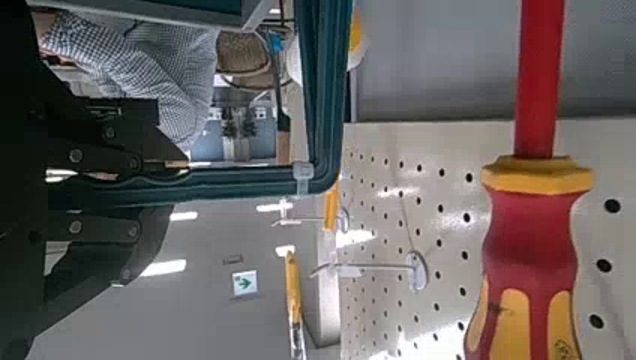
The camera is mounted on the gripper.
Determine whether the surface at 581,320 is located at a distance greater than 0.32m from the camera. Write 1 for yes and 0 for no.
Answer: 0
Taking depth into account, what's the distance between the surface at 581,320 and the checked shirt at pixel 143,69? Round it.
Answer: 0.98m
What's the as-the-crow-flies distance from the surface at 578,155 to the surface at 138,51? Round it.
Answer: 0.96m
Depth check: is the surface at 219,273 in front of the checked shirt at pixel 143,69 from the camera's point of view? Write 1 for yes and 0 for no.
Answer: 0
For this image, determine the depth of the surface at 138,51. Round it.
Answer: 0.84m
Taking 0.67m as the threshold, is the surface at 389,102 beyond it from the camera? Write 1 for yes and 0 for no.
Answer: 0
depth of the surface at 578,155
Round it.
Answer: 0.16m
